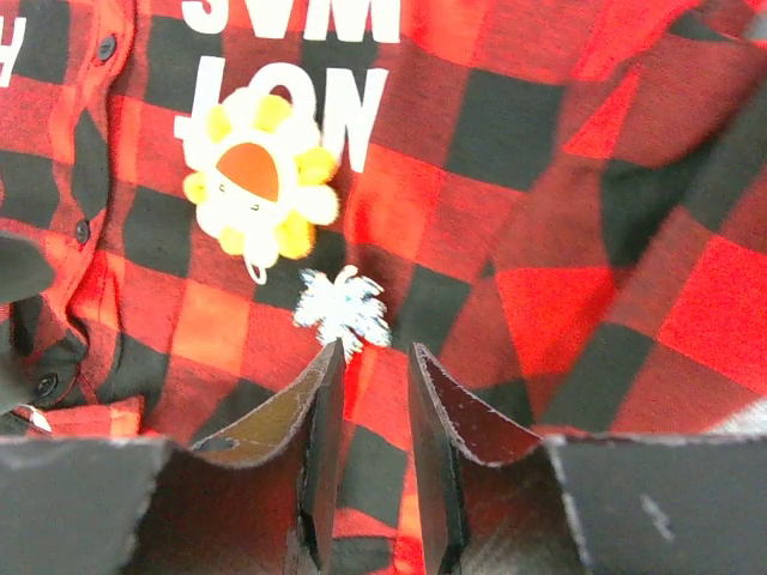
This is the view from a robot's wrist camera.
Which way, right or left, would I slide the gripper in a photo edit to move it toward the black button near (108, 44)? Left.
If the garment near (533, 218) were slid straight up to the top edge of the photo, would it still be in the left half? No.
